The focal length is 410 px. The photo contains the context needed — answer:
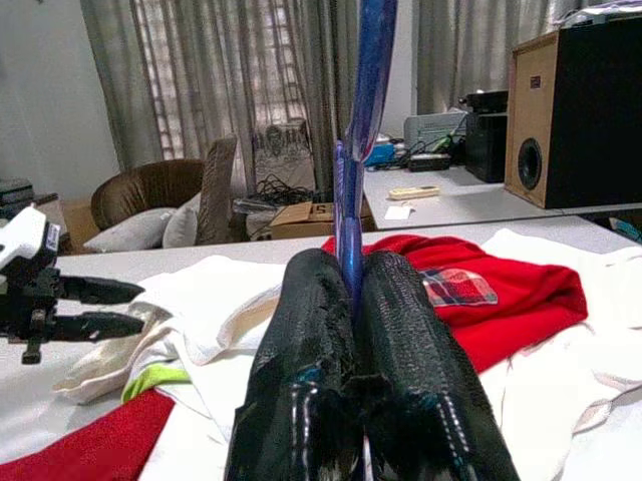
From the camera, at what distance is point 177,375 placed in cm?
33.5

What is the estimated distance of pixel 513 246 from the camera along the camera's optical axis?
25.87 inches

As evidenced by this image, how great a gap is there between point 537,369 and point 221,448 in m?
0.26

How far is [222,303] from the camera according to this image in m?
0.35

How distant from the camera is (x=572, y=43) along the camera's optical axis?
75.0 cm

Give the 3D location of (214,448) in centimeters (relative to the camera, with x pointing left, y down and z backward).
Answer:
(7.6, 14.9, -28.8)

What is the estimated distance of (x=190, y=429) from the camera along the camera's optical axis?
0.30m

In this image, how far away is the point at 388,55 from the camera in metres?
0.07

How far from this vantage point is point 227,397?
309mm

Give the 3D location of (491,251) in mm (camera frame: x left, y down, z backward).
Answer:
(-274, 20, -653)

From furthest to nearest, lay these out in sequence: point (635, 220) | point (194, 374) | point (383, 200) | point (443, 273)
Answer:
point (383, 200) > point (635, 220) > point (443, 273) > point (194, 374)

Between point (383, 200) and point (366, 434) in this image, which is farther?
point (383, 200)

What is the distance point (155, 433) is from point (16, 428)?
7.25 inches

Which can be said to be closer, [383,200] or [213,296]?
[213,296]

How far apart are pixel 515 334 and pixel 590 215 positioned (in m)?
0.61

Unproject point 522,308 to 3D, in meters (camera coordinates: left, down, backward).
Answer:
(-0.192, 0.066, -0.386)

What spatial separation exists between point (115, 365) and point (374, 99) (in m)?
0.41

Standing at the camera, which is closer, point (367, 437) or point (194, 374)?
point (367, 437)

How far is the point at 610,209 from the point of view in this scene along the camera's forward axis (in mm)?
819

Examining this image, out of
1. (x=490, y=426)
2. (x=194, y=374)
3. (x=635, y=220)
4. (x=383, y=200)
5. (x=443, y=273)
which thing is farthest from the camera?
(x=383, y=200)

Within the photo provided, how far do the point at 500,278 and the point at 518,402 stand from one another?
141 mm

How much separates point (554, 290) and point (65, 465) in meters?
0.43

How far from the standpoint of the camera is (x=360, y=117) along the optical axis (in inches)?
2.89
